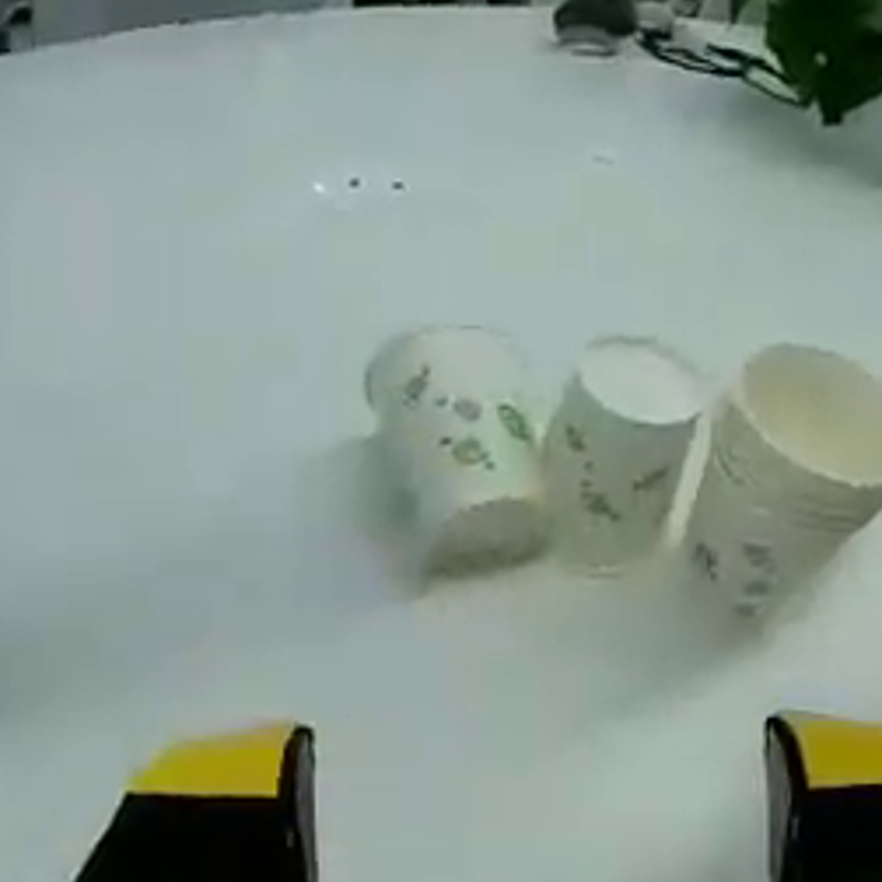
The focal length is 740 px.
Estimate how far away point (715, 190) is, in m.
0.660
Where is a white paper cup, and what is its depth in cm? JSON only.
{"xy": [628, 418], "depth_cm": 27.3}
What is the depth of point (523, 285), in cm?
48.1
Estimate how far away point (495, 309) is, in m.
0.455
